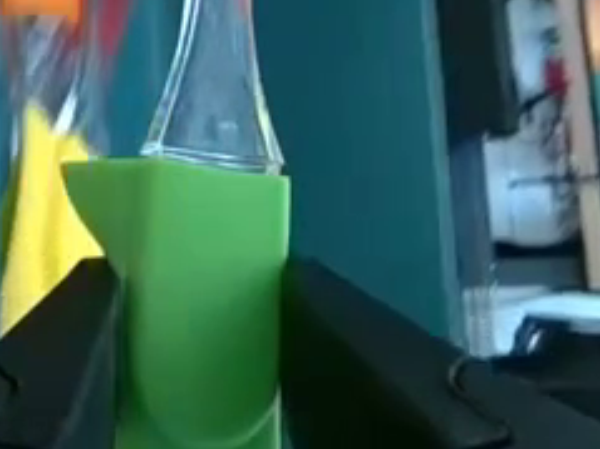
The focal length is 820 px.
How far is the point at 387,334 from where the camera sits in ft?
0.281

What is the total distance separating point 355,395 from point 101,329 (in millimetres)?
25

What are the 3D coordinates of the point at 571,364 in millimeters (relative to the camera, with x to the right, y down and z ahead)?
(762, 401, 2654)

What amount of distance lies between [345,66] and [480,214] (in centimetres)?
212.8

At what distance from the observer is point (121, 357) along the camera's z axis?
9.1 cm

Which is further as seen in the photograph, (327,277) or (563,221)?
(563,221)

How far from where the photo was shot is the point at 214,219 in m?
0.097

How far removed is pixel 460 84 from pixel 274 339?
2.093m

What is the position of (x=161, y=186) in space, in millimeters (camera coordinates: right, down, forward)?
(-16, -4, 94)

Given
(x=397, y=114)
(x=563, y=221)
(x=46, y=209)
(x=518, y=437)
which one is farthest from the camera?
(x=563, y=221)

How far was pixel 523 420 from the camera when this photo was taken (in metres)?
0.070

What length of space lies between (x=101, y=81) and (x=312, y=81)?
0.061 m

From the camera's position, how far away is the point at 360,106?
0.751ft

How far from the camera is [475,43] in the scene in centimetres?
209.7

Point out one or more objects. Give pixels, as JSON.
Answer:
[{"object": "clear-handled spatula", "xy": [189, 259]}]

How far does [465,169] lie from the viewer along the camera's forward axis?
90.85 inches

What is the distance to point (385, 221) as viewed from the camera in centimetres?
23.0

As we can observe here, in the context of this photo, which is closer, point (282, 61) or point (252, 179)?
point (252, 179)
